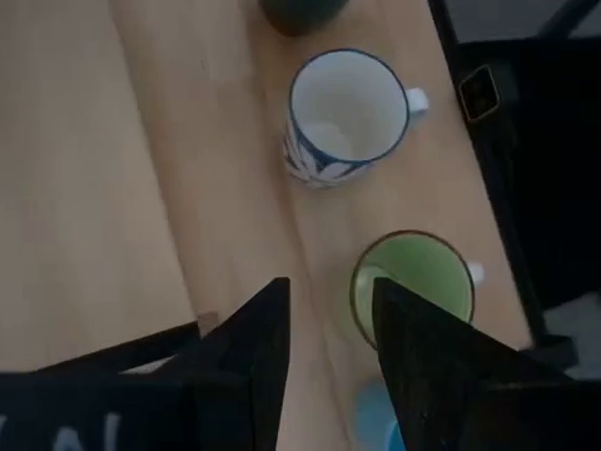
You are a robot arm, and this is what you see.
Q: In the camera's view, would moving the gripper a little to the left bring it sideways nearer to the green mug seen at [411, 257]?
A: no
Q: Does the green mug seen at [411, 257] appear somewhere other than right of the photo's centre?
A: no
